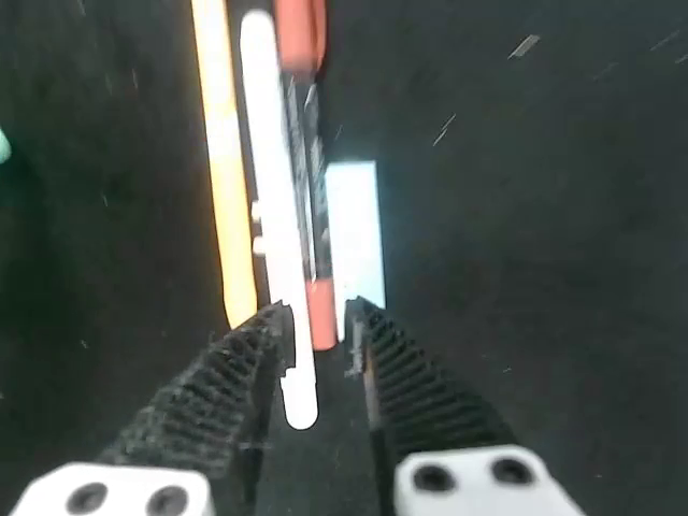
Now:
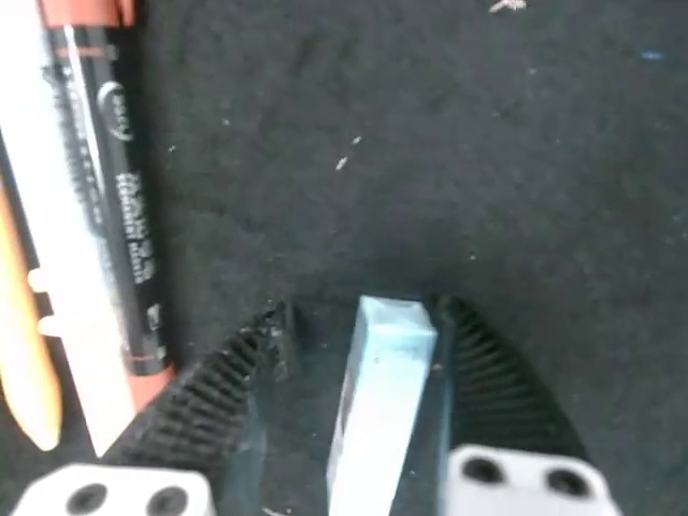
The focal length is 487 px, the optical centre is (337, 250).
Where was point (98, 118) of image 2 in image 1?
[301, 105]
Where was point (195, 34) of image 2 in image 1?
[354, 58]
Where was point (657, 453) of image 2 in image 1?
[676, 338]
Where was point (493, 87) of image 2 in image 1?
[526, 80]
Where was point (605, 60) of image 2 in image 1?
[587, 62]
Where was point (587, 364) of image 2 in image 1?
[613, 265]
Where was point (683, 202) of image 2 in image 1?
[650, 145]
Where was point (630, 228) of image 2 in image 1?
[621, 164]
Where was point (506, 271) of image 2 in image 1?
[549, 197]
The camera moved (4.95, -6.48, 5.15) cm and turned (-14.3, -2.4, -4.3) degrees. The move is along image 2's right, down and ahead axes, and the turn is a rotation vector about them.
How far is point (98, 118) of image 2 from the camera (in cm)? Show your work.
Same point in image 1: (301, 105)
Lens distortion: small
With the camera's turn undone = (301, 105) rotated by (14.3, 2.4, 4.3) degrees = (336, -43)
Shift in x = 336 − 98 = 238 px
Pixels from centre = 336 − 337 = -1 px
Depth = (focal length × move right − pixels from centre × move ahead) / shift = (487 × 4.95 − (-1) × 5.15) / 238 = (2410.65 − (-5.15)) / 238 = 2415.8 / 238 = 10.2 cm
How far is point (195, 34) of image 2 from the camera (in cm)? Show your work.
Same point in image 1: (354, 58)
Lens distortion: small
With the camera's turn undone = (354, 58) rotated by (14.3, 2.4, 4.3) degrees = (400, -99)
Shift in x = 400 − 195 = 205 px
Pixels from centre = 400 − 337 = 63 px
Depth = (focal length × move right − pixels from centre × move ahead) / shift = (487 × 4.95 − 63 × 5.15) / 205 = (2410.65 − 324.45) / 205 = 2086.2 / 205 = 10.2 cm
